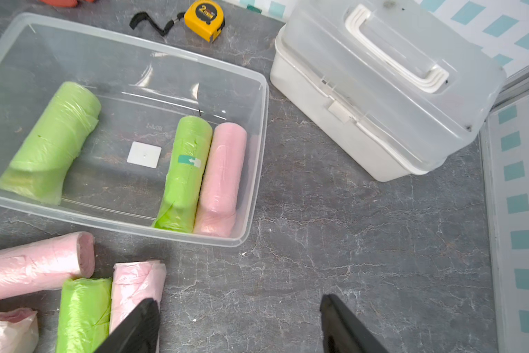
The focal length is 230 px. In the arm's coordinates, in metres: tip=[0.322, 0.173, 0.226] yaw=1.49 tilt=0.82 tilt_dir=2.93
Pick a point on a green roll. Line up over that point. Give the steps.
Green roll: at (51, 144)
Spot straight below the gripper: (214, 288)
Error right in the image ≈ -0.198 m
Error up in the image ≈ 0.146 m
Image right, in the arm's axes = (cos(yaw), sin(yaw)) = (cos(1.49), sin(1.49)) = (0.081, 0.997)
Image up, in the arm's axes = (-sin(yaw), cos(yaw)) = (-0.997, 0.081)
Move = error right × image right + error up × image up = -0.198 × (0.081, 0.997) + 0.146 × (-0.997, 0.081) = (-0.162, -0.186) m
New position = tip + move = (0.322, 0.173) + (-0.162, -0.186) = (0.160, -0.013) m
Length of the move = √((-0.162)² + (-0.186)²) = 0.247 m
Lined up before the move (within 0.02 m)? 0.247 ≥ 0.02, so no
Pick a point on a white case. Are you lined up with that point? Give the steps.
White case: at (378, 79)
Spot straight below the gripper: (214, 288)
Error right in the image ≈ 0.177 m
Error up in the image ≈ 0.218 m
Image right, in the arm's axes = (cos(yaw), sin(yaw)) = (cos(1.49), sin(1.49)) = (0.081, 0.997)
Image up, in the arm's axes = (-sin(yaw), cos(yaw)) = (-0.997, 0.081)
Move = error right × image right + error up × image up = 0.177 × (0.081, 0.997) + 0.218 × (-0.997, 0.081) = (-0.203, 0.194) m
New position = tip + move = (0.322, 0.173) + (-0.203, 0.194) = (0.119, 0.367) m
Length of the move = √((-0.203)² + 0.194²) = 0.281 m
Lined up (within 0.02 m)? 0.281 ≥ 0.02, so no
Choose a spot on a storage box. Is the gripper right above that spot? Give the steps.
Storage box: at (134, 100)
Spot straight below the gripper: (214, 288)
Error right in the image ≈ -0.132 m
Error up in the image ≈ 0.245 m
Image right, in the arm's axes = (cos(yaw), sin(yaw)) = (cos(1.49), sin(1.49)) = (0.081, 0.997)
Image up, in the arm's axes = (-sin(yaw), cos(yaw)) = (-0.997, 0.081)
Move = error right × image right + error up × image up = -0.132 × (0.081, 0.997) + 0.245 × (-0.997, 0.081) = (-0.255, -0.112) m
New position = tip + move = (0.322, 0.173) + (-0.255, -0.112) = (0.067, 0.061) m
Length of the move = √((-0.255)² + (-0.112)²) = 0.279 m
Lined up (within 0.02 m)? 0.279 ≥ 0.02, so no
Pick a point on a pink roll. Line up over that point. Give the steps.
Pink roll: at (223, 173)
Spot straight below the gripper: (214, 288)
Error right in the image ≈ 0.004 m
Error up in the image ≈ 0.128 m
Image right, in the arm's axes = (cos(yaw), sin(yaw)) = (cos(1.49), sin(1.49)) = (0.081, 0.997)
Image up, in the arm's axes = (-sin(yaw), cos(yaw)) = (-0.997, 0.081)
Move = error right × image right + error up × image up = 0.004 × (0.081, 0.997) + 0.128 × (-0.997, 0.081) = (-0.127, 0.014) m
New position = tip + move = (0.322, 0.173) + (-0.127, 0.014) = (0.195, 0.187) m
Length of the move = √((-0.127)² + 0.014²) = 0.128 m
Lined up before the move (within 0.02 m)? 0.128 ≥ 0.02, so no
